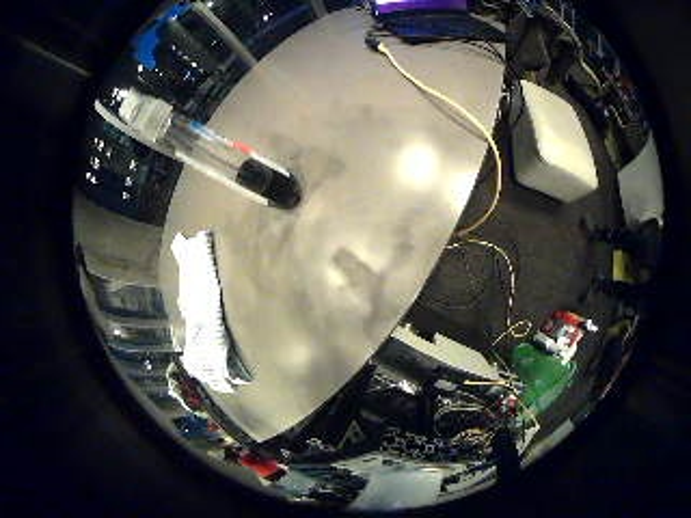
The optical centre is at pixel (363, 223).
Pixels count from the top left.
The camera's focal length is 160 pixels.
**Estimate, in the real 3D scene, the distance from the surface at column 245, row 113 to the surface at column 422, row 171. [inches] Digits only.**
20.0

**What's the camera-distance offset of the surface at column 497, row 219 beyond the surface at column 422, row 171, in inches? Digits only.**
21.9

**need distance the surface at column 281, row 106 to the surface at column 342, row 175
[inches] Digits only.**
10.2

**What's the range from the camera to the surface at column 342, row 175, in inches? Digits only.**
7.9

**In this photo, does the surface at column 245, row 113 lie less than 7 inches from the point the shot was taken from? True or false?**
false

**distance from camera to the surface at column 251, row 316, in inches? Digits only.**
7.6

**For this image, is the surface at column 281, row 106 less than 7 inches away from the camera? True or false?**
false

